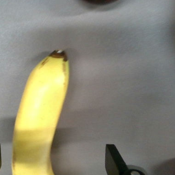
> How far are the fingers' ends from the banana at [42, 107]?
48 mm
